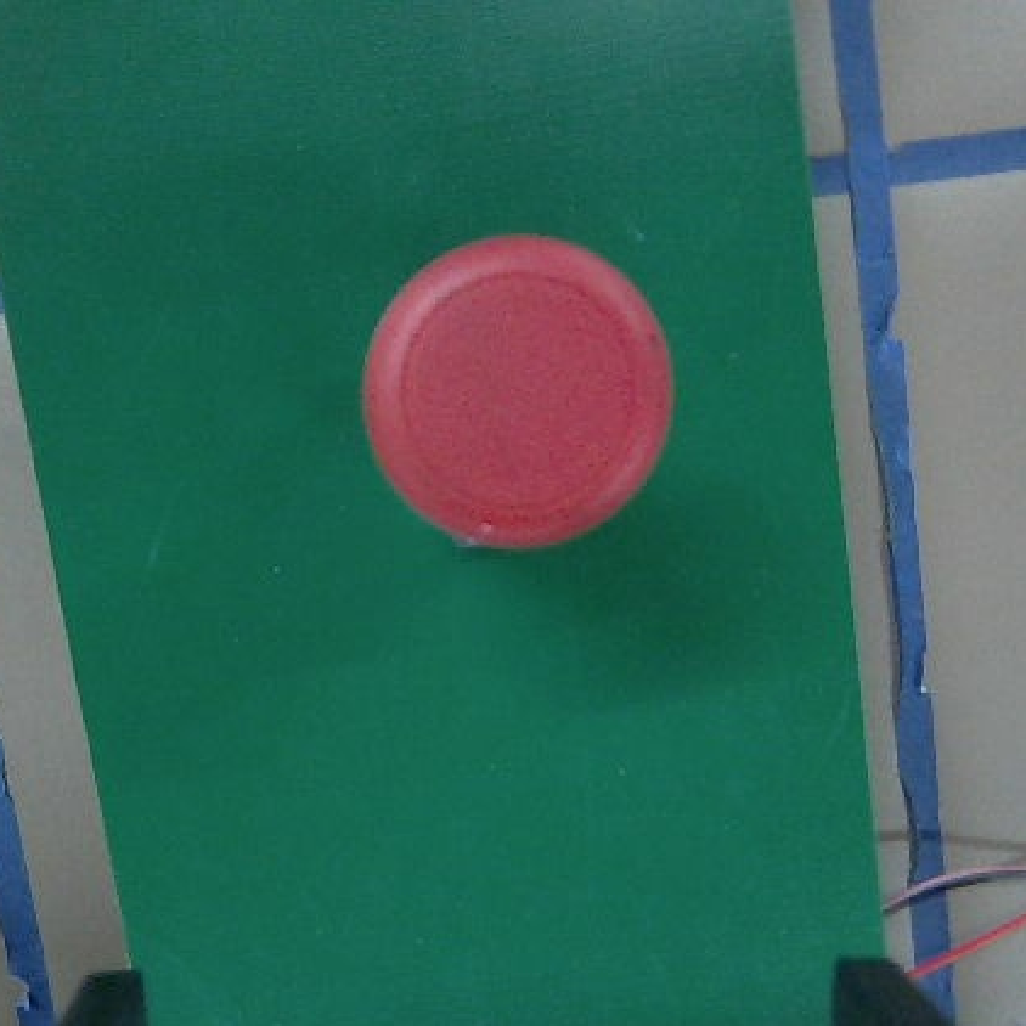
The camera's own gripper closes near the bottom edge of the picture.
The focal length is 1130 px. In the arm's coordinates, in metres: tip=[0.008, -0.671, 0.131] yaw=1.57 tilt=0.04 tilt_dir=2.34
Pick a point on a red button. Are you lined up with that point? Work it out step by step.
Red button: pixel (521, 382)
Where the gripper would land: (450, 847)
Error right in the image ≈ 0.010 m
Error up in the image ≈ 0.087 m
Image right, in the arm's axes = (cos(yaw), sin(yaw)) = (cos(1.57), sin(1.57)) = (0.001, 1.000)
Image up, in the arm's axes = (-sin(yaw), cos(yaw)) = (-1.000, 0.001)
Move = error right × image right + error up × image up = 0.010 × (0.001, 1.000) + 0.087 × (-1.000, 0.001) = (-0.087, 0.010) m
Goal = tip + move = (0.008, -0.671) + (-0.087, 0.010) = (-0.079, -0.661) m
Length of the move = √((-0.087)² + 0.010²) = 0.088 m
Lined up (within 0.02 m)? 0.088 ≥ 0.02, so no
